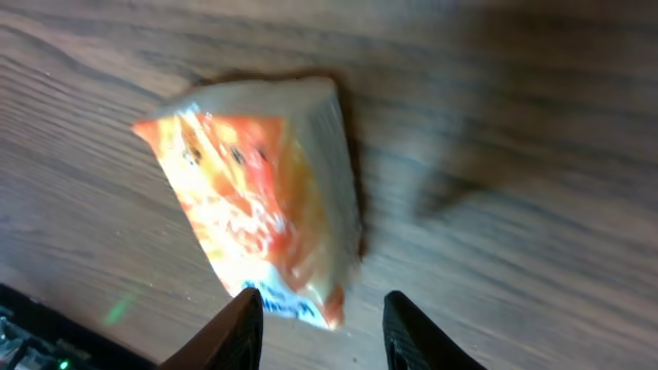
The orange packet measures 5.1 cm across.
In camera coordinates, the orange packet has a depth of 7.7 cm.
